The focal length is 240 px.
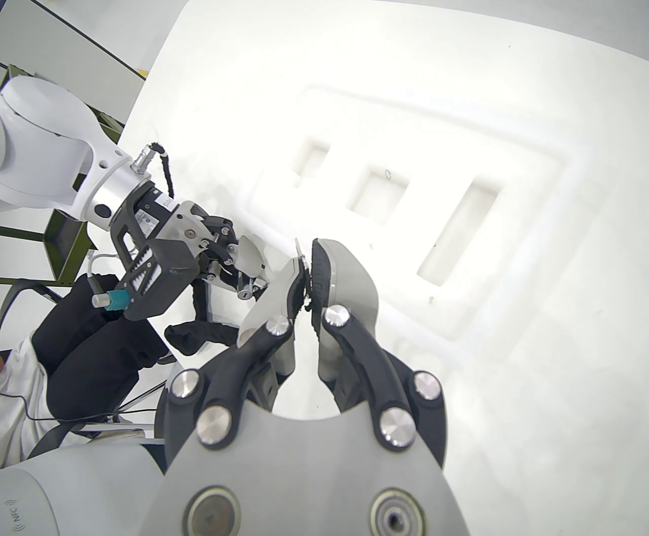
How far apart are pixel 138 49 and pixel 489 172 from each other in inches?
119.13

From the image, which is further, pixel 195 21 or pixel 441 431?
pixel 195 21

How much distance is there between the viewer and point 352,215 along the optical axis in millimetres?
249

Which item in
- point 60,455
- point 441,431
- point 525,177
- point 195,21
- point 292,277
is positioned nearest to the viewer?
point 441,431

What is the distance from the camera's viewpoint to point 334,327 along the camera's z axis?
0.084 meters

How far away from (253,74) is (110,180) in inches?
11.43

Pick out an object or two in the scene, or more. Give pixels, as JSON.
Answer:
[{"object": "key", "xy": [299, 251]}]

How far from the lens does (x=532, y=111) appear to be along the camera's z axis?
0.212 metres

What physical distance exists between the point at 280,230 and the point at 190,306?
22.7 centimetres

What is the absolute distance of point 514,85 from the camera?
0.220 metres

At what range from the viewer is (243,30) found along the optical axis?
39.9 centimetres

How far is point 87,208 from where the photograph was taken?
0.713 ft

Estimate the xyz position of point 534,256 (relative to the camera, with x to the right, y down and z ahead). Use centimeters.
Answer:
(17.8, -0.2, 18.2)

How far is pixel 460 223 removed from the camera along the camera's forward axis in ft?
0.681

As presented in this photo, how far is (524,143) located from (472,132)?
55 millimetres

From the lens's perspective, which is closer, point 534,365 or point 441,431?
point 441,431

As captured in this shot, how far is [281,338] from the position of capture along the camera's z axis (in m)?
0.081

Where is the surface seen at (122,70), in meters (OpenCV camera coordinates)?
(-1.285, -1.274, 1.516)
